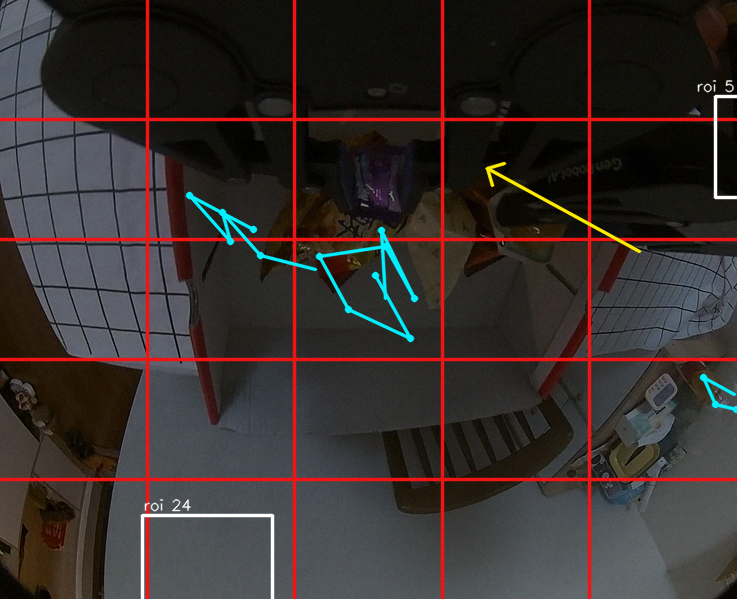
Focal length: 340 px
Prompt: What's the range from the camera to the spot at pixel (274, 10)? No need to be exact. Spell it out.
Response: thirty-five millimetres

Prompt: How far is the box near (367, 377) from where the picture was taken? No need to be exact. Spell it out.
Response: two hundred seventy-five millimetres

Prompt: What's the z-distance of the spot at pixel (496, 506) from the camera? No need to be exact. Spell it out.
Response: eight hundred four millimetres

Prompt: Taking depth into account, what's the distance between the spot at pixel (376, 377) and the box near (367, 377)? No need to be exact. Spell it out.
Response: seven millimetres

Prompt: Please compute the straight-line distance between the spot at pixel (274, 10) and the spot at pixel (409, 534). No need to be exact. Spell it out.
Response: nine hundred eighty-nine millimetres

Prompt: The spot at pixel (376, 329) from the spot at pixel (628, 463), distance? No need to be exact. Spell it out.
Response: nine hundred twenty-eight millimetres

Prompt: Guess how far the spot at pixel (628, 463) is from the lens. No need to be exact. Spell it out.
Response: six hundred seventy-six millimetres

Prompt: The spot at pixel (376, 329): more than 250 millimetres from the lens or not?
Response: yes

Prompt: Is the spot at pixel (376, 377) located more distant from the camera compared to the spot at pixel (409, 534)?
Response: no

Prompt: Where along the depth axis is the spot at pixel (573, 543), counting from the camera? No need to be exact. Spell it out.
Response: six hundred seventy-three millimetres

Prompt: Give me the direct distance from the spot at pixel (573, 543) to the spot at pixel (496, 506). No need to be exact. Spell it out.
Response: two hundred ninety-nine millimetres

